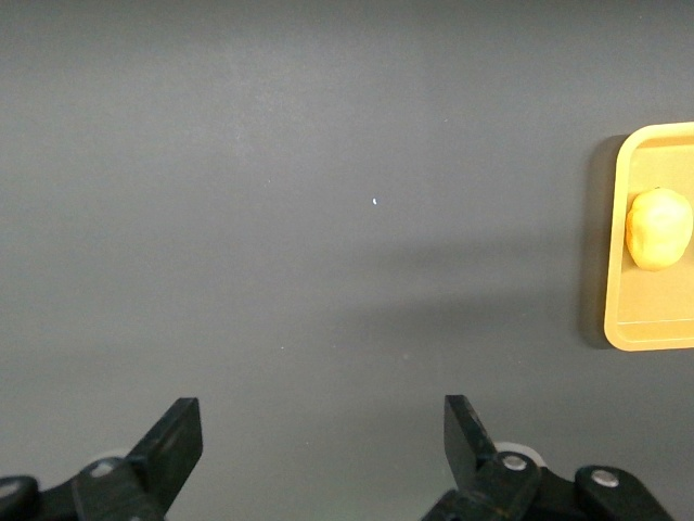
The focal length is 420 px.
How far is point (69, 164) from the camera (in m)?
0.49
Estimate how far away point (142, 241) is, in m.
0.51
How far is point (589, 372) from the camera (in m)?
0.55
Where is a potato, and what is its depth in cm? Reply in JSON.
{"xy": [657, 226], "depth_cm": 45.0}
